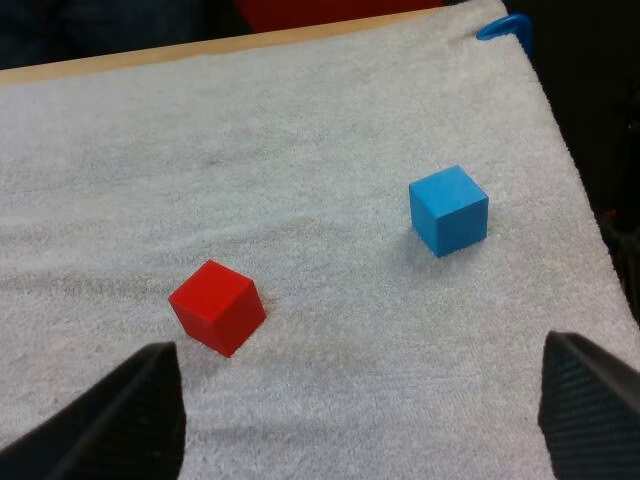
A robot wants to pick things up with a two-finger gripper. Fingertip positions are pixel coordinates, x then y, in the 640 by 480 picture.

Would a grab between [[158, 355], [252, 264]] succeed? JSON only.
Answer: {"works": true}

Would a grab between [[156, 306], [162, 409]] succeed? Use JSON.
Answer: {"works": false, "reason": "slips"}

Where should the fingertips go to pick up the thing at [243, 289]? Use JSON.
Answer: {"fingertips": [[171, 360], [264, 272]]}

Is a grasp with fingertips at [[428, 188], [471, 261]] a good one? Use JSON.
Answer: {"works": true}

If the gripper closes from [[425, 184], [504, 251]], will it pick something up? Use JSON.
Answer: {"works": true}

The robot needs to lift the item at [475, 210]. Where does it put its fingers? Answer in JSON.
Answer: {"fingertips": [[405, 246], [494, 205]]}

